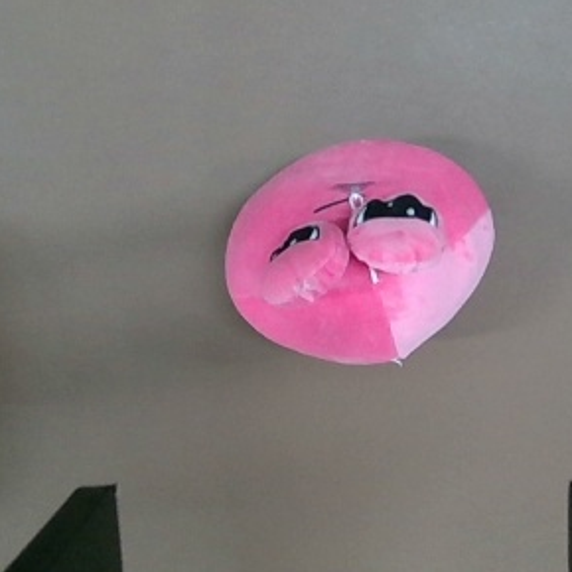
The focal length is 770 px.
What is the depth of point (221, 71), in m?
0.595
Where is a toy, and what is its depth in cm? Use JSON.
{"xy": [357, 253], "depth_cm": 43.2}
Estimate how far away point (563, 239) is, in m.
0.613
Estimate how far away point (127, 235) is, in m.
0.612
